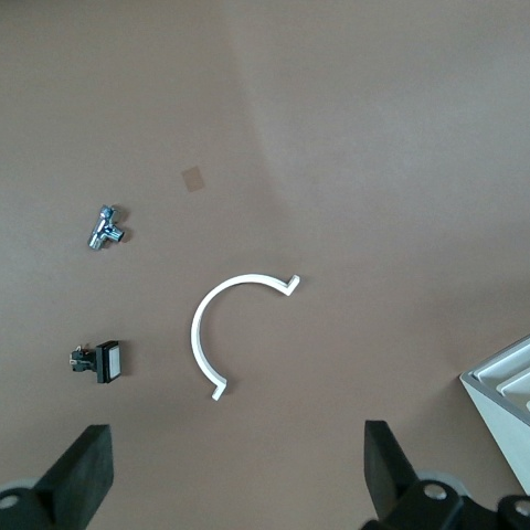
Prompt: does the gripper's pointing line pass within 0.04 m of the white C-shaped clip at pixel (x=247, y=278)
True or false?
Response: true

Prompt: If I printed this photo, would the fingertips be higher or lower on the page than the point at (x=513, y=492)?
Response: higher

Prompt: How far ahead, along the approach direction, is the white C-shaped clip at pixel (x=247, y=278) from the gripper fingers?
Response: 16.3 in

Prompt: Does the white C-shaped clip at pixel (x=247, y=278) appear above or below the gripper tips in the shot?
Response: above

